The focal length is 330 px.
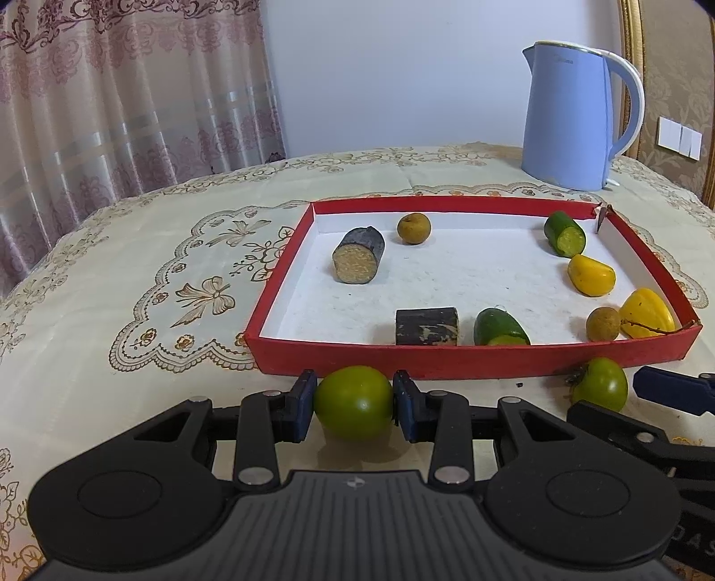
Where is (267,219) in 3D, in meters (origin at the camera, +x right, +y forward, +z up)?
(-0.104, 0.380, 0.092)

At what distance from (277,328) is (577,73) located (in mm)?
503

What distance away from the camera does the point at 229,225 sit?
15.17 inches

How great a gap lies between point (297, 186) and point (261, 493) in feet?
1.493

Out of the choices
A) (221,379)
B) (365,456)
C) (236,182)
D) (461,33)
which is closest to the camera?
(365,456)

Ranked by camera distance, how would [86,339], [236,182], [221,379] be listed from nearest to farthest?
[221,379] < [86,339] < [236,182]

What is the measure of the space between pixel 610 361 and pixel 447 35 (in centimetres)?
109.4

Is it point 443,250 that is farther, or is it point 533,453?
point 443,250

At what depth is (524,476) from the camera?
54 mm

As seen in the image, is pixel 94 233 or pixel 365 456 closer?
pixel 365 456

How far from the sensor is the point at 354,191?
42.8 centimetres

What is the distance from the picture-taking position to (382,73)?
950mm

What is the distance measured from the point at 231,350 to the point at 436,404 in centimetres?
16.2

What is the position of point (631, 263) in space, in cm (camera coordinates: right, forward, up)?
(25.7, 23.2, 3.2)

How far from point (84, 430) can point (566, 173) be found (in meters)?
0.623

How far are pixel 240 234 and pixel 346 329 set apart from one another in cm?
20.5

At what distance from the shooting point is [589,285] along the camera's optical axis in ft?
0.711

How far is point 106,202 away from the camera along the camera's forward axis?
0.685 m

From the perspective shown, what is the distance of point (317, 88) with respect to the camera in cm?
106.0

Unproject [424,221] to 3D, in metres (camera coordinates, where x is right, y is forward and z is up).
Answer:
(0.061, 0.284, 0.066)

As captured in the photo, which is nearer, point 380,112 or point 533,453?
point 533,453

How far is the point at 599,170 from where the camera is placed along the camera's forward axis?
0.386 metres

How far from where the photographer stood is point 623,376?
0.440ft
